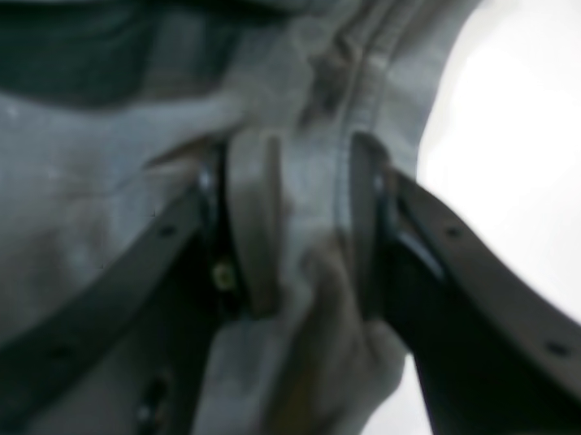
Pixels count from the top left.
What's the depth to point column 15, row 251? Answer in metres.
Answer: 0.107 m
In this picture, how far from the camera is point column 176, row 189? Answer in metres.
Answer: 0.121 m
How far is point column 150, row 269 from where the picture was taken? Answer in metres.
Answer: 0.074 m
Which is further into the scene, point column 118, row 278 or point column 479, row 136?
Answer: point column 479, row 136
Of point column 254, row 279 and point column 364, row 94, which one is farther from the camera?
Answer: point column 364, row 94
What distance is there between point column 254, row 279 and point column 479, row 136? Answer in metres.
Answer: 0.100 m
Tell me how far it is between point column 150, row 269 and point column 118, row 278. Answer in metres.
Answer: 0.005 m
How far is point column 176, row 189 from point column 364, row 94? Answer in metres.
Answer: 0.067 m
